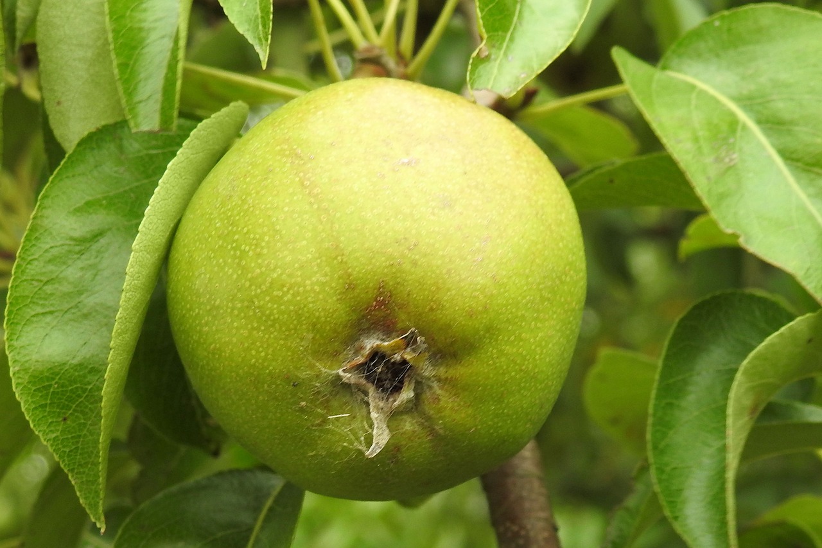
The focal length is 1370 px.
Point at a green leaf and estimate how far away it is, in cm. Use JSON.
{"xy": [160, 243], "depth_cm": 21.6}
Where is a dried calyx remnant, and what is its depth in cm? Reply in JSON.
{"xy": [386, 378], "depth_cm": 21.0}
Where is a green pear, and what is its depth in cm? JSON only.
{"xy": [378, 289], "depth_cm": 20.2}
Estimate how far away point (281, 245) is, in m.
0.203
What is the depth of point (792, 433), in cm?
26.3
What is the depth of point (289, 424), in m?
0.209
